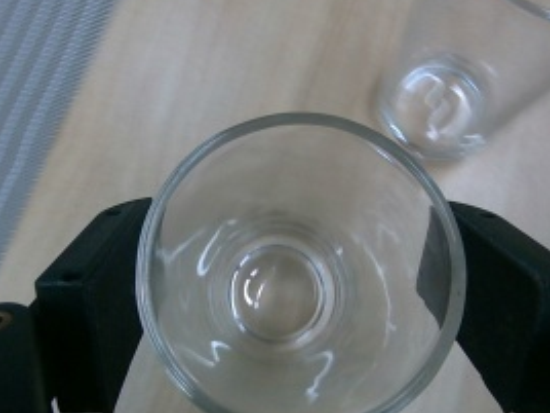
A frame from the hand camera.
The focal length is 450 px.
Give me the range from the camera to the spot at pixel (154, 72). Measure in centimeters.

approx. 23.3 centimeters

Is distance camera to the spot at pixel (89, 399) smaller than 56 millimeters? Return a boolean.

false

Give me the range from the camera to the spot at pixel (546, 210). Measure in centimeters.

approx. 21.5 centimeters

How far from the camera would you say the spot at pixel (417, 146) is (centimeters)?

approx. 21.8 centimeters

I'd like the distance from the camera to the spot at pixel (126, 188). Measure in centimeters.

approx. 21.9 centimeters

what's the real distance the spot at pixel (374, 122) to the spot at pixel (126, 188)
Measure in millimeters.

approx. 128 millimeters

